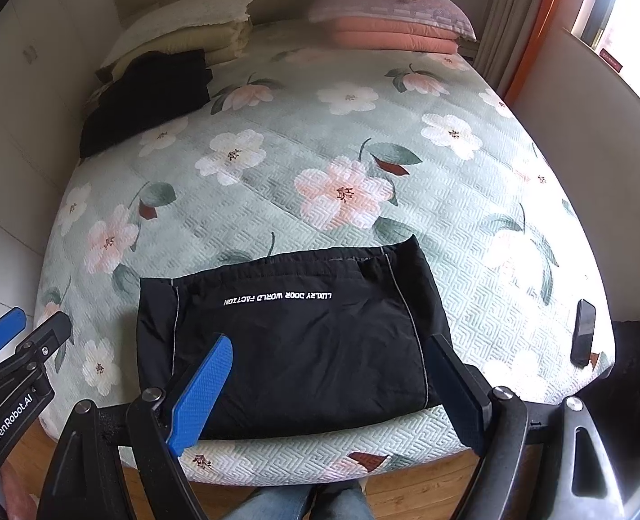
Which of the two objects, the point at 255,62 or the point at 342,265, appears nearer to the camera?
the point at 342,265

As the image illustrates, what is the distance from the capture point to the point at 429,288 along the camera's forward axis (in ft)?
1.413

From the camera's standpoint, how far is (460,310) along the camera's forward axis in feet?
1.621

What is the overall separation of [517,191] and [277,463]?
0.873 m

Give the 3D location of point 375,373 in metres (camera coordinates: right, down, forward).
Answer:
(0.080, 0.165, 0.375)

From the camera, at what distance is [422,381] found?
0.372 m

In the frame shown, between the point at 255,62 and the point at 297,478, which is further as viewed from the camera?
the point at 255,62

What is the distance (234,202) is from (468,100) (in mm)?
894

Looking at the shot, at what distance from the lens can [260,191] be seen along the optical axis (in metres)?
0.628

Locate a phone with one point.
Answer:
(584,332)

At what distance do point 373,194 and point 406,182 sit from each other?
0.306 ft

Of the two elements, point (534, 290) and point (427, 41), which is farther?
point (427, 41)

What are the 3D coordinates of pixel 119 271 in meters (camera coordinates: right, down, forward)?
(-0.497, 0.029, 0.557)

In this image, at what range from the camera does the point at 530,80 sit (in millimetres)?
1107

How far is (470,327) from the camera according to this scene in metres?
0.479

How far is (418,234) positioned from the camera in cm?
56.8

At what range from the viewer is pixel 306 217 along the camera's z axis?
592 mm

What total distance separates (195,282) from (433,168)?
0.614m
